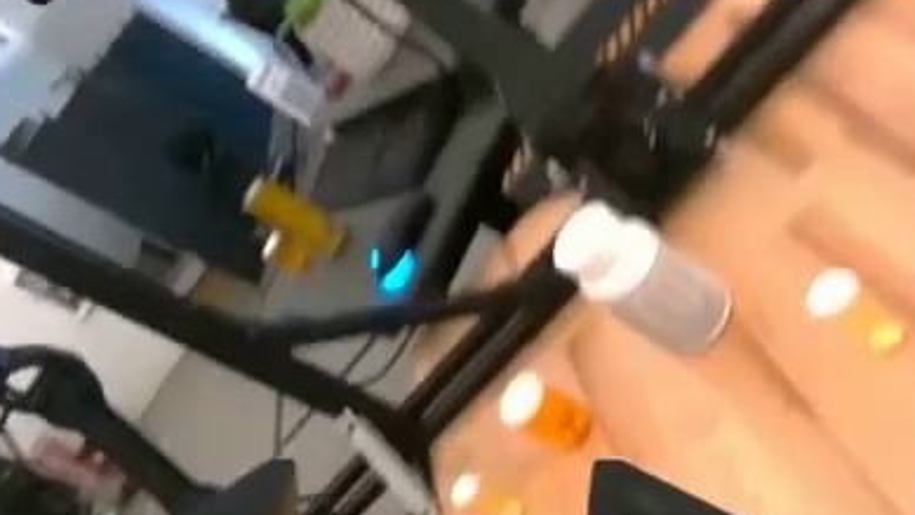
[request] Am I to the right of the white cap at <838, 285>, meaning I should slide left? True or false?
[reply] false
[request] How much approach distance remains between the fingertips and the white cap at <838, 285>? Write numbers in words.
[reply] thirty-one centimetres
